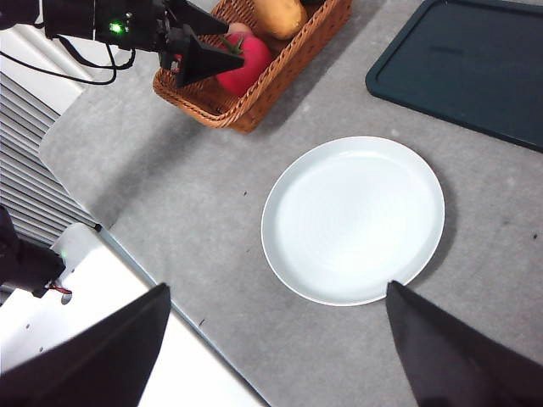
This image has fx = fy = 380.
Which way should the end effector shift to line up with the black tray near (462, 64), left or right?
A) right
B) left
A) right
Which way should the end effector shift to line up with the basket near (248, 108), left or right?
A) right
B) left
B) left
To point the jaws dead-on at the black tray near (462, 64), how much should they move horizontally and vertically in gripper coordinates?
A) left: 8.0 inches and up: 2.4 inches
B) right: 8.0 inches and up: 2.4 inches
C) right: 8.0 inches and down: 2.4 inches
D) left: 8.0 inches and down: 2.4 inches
B) right: 8.0 inches and up: 2.4 inches
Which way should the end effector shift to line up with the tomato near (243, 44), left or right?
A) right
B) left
B) left
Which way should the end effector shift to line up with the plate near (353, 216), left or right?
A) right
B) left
A) right
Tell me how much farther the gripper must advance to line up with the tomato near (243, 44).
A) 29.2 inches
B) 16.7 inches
B) 16.7 inches
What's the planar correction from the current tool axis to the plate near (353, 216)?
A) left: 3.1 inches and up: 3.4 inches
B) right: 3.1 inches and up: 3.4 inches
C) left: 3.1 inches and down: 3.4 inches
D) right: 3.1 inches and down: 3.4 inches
D) right: 3.1 inches and down: 3.4 inches
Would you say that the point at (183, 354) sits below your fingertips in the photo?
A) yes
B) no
A) yes
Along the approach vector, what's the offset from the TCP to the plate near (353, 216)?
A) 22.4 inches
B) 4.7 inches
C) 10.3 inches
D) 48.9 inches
C) 10.3 inches
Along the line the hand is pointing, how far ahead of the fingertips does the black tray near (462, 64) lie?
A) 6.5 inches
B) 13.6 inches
B) 13.6 inches
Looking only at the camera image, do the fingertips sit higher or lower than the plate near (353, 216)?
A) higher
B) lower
B) lower
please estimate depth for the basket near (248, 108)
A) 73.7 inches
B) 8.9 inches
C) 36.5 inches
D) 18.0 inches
D) 18.0 inches
